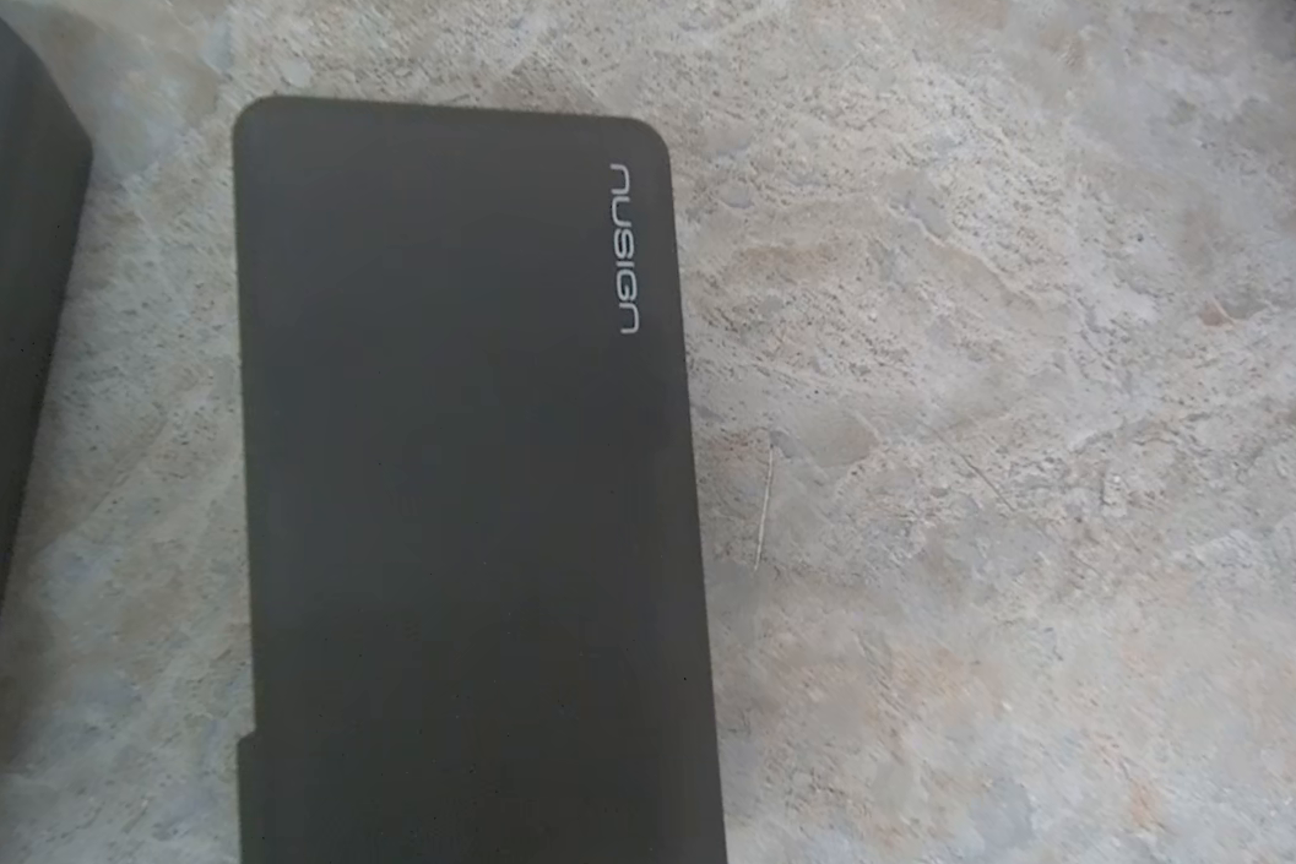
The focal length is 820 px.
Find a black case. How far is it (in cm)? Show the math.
Position in the image: (478, 759)
Edge pixels: (254, 655), (705, 619)
Size in pixels = √((705 − 254)² + (655 − 619)²) = 452 px
Physical size ≈ 6.5 cm
Depth = focal length × physical size / size in pixels = 820 × 6.5 / 452 = 11.8 cm
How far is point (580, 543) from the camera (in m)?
0.130
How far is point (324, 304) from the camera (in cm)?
12.1
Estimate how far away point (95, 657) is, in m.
0.129
